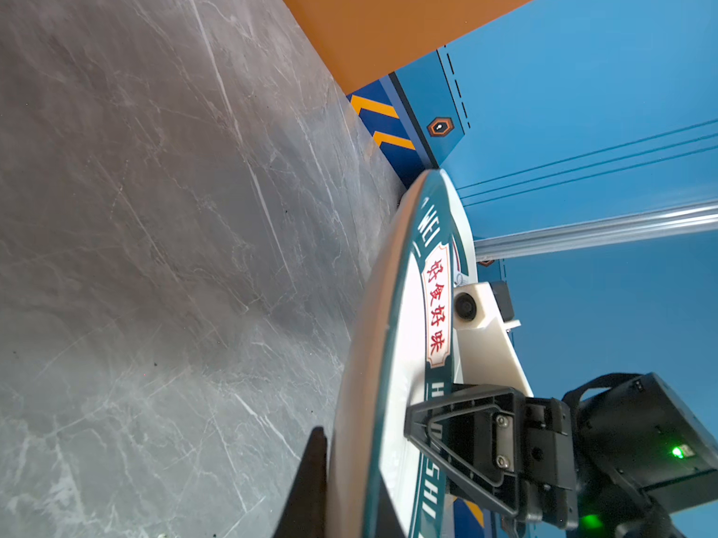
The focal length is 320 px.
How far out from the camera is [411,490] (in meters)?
0.179

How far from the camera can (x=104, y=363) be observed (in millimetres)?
176

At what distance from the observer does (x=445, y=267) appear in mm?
196

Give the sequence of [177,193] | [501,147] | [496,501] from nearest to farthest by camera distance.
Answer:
[496,501] < [177,193] < [501,147]

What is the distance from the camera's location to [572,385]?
0.754 metres

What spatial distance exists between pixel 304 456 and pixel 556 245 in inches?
36.84

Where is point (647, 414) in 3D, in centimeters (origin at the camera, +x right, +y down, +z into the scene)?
(18.6, 8.8, 22.0)

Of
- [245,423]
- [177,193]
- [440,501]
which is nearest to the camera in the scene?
[440,501]

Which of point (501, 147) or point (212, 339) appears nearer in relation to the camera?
point (212, 339)

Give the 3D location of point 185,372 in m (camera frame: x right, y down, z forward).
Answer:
(-0.124, 0.069, 0.218)

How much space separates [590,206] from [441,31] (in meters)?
0.553

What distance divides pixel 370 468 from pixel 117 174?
0.223 metres

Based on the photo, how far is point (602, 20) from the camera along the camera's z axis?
415 mm

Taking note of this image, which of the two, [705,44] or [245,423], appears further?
[705,44]

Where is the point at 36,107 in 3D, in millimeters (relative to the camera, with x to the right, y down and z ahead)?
(-177, -83, 160)

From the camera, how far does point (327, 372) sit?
366 millimetres

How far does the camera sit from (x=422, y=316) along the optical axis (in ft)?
0.595

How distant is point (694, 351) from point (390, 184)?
0.692 m

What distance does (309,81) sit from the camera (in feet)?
1.333

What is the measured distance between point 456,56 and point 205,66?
35.2 centimetres

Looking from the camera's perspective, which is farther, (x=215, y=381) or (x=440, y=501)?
(x=215, y=381)

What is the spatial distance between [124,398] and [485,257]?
0.906 meters

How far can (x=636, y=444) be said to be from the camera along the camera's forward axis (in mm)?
219
